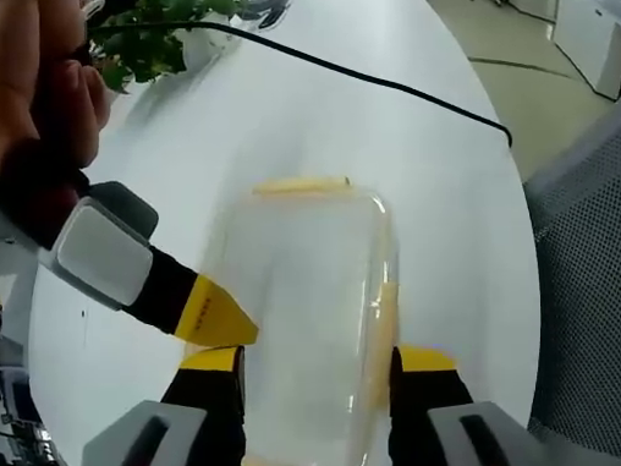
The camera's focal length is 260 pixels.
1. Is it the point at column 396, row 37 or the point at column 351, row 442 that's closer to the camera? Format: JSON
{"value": "point at column 351, row 442"}
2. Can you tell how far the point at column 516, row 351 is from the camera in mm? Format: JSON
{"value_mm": 129}
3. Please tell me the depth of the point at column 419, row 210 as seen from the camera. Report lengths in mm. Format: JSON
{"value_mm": 198}
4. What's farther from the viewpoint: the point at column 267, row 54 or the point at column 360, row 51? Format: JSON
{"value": "point at column 267, row 54"}
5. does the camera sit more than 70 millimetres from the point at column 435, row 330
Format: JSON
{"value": true}
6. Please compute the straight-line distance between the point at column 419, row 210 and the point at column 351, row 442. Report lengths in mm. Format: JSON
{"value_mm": 193}
